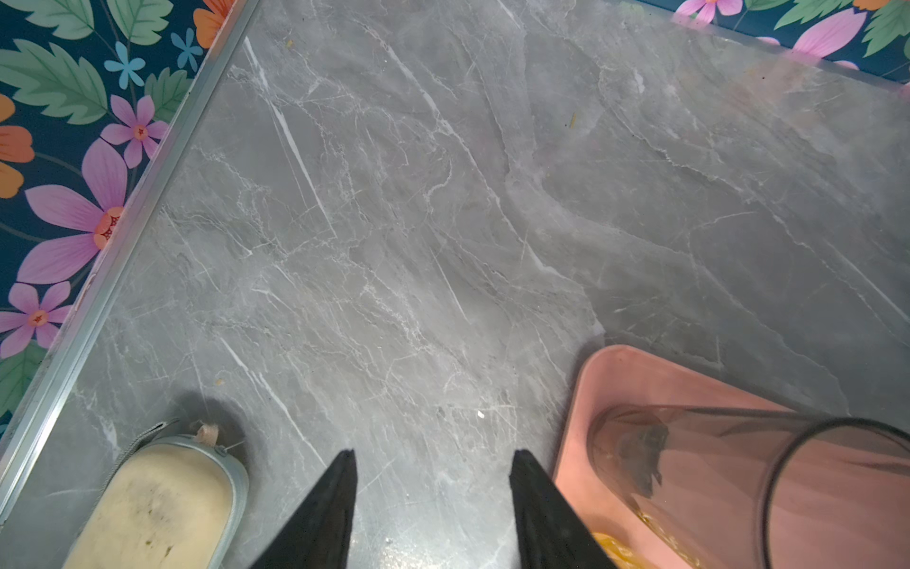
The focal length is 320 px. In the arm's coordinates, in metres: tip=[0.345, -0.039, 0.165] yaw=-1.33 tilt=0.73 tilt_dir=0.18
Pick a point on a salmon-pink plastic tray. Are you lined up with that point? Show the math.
Salmon-pink plastic tray: pixel (623, 376)
Going straight down, the gripper lands at: (429, 411)
Gap right in the image ≈ 0.152 m
Gap up in the image ≈ 0.023 m
Image right, in the arm's axes = (cos(yaw), sin(yaw)) = (cos(-1.33), sin(-1.33)) = (0.238, -0.971)
Image up, in the arm's axes = (-sin(yaw), cos(yaw)) = (0.971, 0.238)
Move = gap right · image right + gap up · image up = 0.152 · (0.238, -0.971) + 0.023 · (0.971, 0.238) = (0.059, -0.142) m
New position = tip + move = (0.345, -0.039) + (0.059, -0.142) = (0.404, -0.181) m
Length of the move = √(0.059² + (-0.142)²) = 0.154 m
Lined up (within 0.02 m)? 0.154 ≥ 0.02, so no
